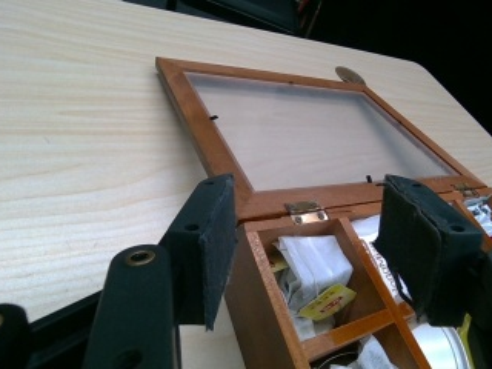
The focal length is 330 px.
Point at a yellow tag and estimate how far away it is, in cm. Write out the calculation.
Pixel: (337, 295)
Edges: (309, 317), (348, 287)
Apparent size = √((348 − 309)² + (317 − 287)²) = 49 px
True size ≈ 2.7 cm
Depth = focal length × true size / apparent size = 330 × 2.7 / 49 = 18.2 cm
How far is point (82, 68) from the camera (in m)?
0.262
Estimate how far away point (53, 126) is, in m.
0.218
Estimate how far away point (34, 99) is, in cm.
22.5
